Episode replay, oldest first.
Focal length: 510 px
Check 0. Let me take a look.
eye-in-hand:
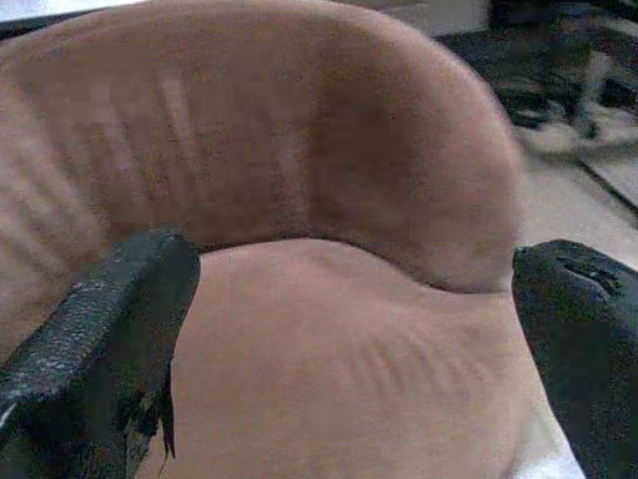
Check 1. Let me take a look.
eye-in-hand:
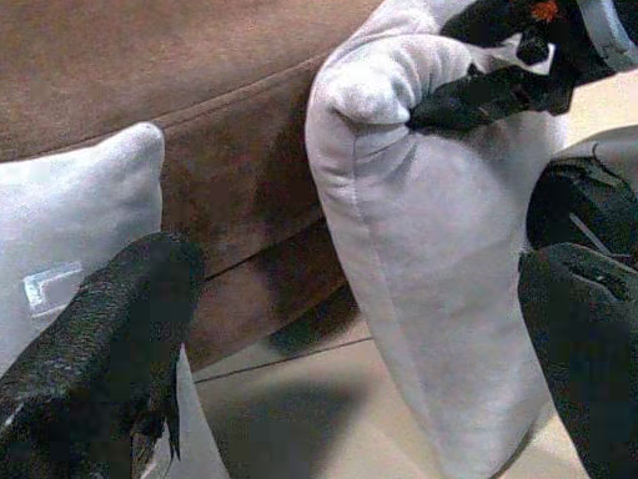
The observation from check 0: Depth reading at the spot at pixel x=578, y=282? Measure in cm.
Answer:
That's 7.9 cm.
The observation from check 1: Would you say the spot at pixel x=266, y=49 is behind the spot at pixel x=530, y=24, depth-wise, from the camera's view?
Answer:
yes
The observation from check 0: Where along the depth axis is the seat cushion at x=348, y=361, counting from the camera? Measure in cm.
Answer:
It's 57.7 cm away.
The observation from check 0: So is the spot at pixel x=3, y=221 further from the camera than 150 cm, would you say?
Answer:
no
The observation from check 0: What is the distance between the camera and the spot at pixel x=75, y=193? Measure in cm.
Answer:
About 69.4 cm.
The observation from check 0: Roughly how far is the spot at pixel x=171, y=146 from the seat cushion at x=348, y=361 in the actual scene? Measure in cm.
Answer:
Around 39.0 cm.
